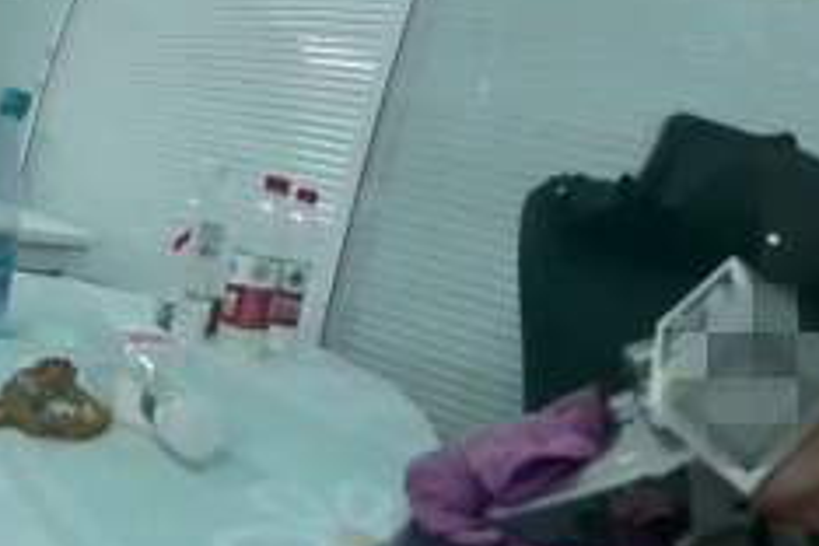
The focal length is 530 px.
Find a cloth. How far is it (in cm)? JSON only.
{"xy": [509, 463], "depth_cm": 27.1}
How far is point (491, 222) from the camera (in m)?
0.832
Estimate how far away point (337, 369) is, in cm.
69.6
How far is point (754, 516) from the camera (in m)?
0.225
